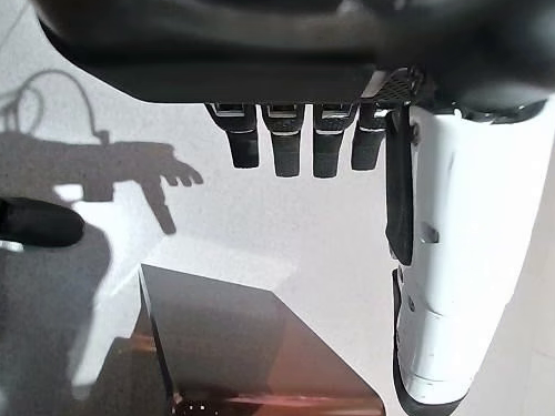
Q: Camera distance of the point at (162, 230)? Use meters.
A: 0.711 m
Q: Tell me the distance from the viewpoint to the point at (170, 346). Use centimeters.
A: 43.4 cm
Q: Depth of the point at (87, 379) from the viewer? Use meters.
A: 0.671 m
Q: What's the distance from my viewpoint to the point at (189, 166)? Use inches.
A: 28.6 in
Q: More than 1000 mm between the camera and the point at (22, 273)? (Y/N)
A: N
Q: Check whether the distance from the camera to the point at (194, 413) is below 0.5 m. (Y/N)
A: Y
